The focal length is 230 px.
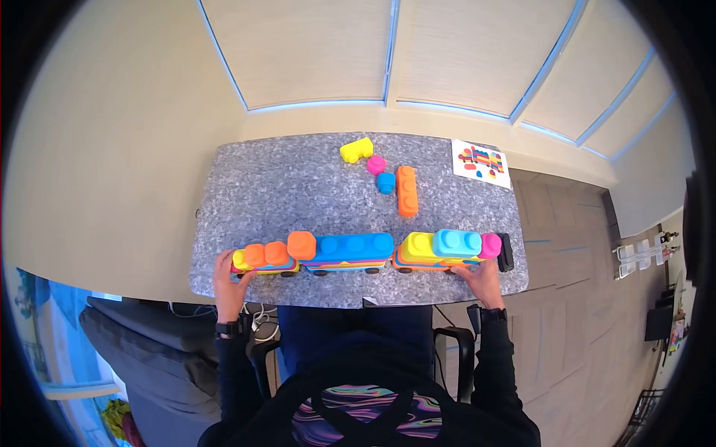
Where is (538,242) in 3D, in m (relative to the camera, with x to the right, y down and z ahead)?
(1.402, 0.093, 1.312)

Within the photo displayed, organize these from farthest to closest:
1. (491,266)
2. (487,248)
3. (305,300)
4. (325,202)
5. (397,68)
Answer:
1. (397,68)
2. (325,202)
3. (305,300)
4. (491,266)
5. (487,248)

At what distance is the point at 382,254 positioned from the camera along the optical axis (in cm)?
39.4

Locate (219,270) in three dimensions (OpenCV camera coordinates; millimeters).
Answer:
(-299, 90, 449)

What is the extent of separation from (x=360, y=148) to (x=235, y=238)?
0.42 meters

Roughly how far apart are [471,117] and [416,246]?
127.1cm

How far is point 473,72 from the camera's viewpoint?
36.18 inches

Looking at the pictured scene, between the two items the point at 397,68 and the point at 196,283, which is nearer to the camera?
the point at 196,283

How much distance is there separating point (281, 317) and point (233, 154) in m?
0.54

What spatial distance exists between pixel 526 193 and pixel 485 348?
5.032ft

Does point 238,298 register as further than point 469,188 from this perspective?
No

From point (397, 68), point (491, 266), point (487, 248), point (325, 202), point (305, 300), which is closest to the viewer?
point (487, 248)

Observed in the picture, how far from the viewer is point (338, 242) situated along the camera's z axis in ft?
1.29

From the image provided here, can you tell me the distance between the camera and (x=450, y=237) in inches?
14.12

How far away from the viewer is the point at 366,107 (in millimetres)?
1155

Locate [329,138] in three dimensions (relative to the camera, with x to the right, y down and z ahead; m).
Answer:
(-0.070, -0.276, 0.654)

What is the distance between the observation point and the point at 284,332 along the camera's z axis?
59.2 cm

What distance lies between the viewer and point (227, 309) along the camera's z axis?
417 mm

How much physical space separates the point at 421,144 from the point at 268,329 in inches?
46.29

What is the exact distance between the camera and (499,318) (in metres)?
0.40

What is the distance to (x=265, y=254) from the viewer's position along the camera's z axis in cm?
43.2

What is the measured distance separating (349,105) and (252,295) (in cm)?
107.5

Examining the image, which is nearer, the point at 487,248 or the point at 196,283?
the point at 487,248
